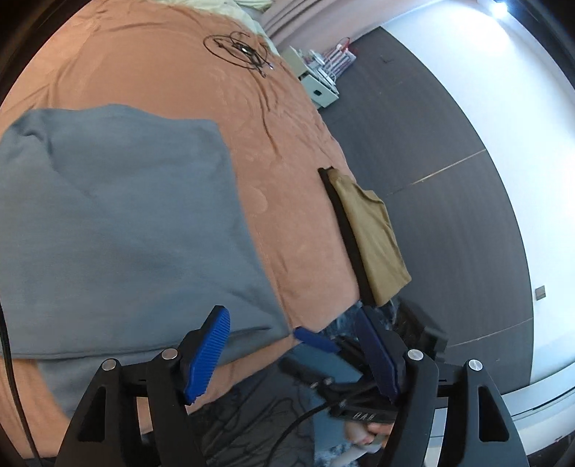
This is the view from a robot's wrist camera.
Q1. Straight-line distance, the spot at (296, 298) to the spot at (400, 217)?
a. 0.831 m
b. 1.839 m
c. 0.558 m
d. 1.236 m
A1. d

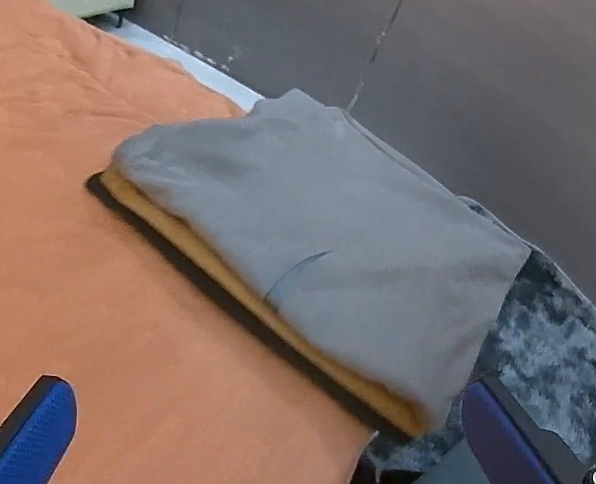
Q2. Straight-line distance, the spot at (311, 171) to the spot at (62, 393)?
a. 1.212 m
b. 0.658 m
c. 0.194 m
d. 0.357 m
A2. d

